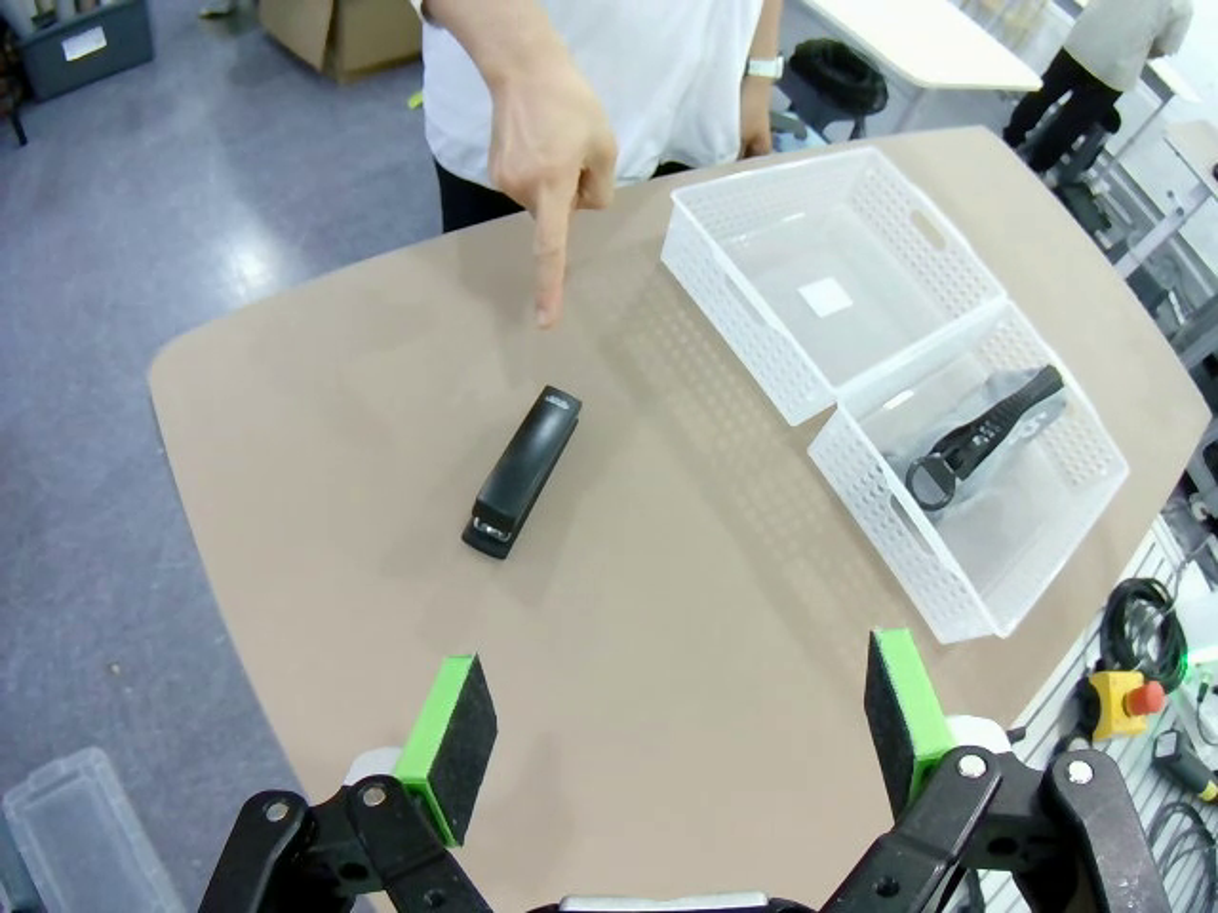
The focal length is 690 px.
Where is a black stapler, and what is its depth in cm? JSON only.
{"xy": [509, 493], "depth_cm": 41.0}
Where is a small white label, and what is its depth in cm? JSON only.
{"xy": [86, 42], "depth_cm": 154.4}
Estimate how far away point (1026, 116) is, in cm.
247.5
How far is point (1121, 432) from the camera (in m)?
0.675
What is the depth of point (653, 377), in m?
0.536
